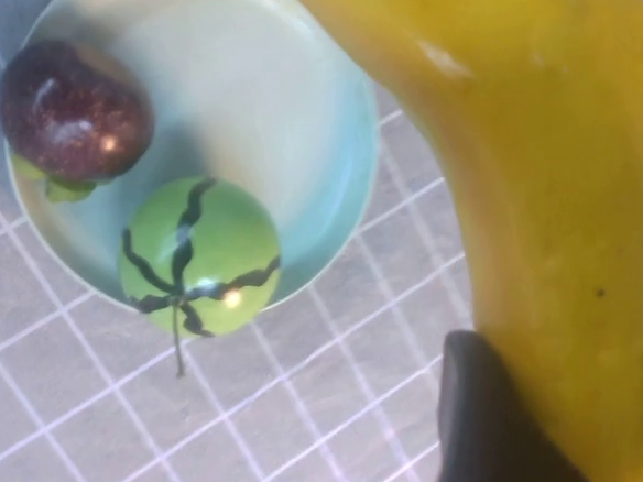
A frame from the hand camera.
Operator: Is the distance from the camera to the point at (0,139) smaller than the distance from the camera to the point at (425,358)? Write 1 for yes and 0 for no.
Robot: 1
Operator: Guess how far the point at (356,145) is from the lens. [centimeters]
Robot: 39.5 cm
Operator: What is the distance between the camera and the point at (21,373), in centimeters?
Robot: 33.3 cm
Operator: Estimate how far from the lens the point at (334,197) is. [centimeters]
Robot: 39.4 cm
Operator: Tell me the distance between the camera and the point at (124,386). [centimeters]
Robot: 35.1 cm
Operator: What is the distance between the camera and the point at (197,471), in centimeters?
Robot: 36.7 cm
